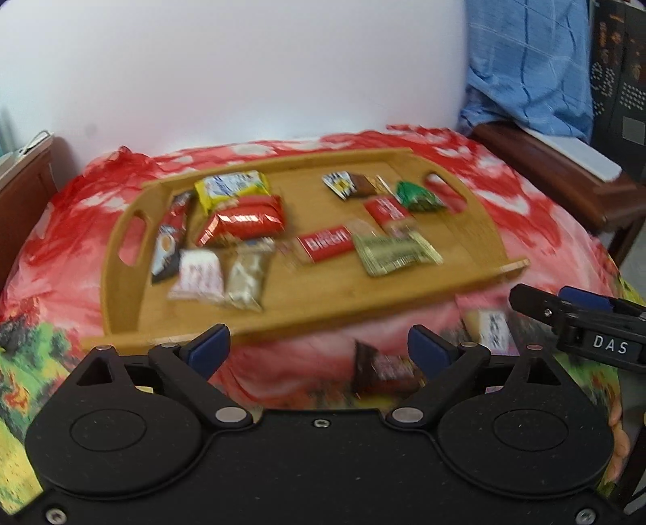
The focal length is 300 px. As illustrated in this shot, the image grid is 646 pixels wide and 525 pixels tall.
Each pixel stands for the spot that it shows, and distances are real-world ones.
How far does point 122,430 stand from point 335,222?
0.881ft

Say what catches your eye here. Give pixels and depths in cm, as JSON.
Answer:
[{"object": "cloth", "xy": [73, 210], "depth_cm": 38.6}, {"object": "dark bar", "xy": [384, 370], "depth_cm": 18.4}, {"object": "pale packet", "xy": [491, 325], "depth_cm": 19.4}]

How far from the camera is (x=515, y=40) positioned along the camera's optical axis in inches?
17.62

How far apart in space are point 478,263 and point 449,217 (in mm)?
67

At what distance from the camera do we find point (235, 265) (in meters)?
0.23

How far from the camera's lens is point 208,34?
427 mm

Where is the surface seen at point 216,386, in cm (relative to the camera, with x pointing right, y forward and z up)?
(-7.1, 18.1, -8.9)

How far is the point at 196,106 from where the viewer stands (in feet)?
1.70

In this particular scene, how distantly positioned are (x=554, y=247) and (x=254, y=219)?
35.1cm

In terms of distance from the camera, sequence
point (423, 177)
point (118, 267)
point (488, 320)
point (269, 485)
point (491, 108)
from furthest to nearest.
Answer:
point (491, 108) > point (423, 177) > point (118, 267) > point (488, 320) > point (269, 485)

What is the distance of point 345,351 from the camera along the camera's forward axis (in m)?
0.20

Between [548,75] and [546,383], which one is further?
[548,75]

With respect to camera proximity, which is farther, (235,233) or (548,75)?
(548,75)

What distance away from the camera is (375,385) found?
177 millimetres

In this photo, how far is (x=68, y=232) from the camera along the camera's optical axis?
1.099 feet

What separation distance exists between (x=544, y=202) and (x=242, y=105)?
0.58 metres

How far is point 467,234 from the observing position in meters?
0.27

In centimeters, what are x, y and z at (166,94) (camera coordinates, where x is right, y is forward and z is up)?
(-30.9, 48.3, 31.9)
